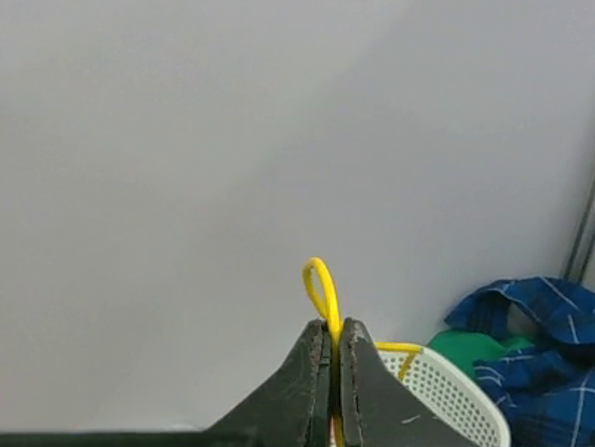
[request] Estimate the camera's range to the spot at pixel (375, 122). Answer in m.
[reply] 0.64 m
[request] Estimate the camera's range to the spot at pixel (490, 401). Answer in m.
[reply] 0.71 m
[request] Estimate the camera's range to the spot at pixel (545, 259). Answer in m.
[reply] 0.88 m
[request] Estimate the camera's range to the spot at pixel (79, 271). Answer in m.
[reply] 0.58 m
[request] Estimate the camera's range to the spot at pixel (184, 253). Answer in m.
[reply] 0.62 m
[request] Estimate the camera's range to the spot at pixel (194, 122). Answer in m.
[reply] 0.56 m
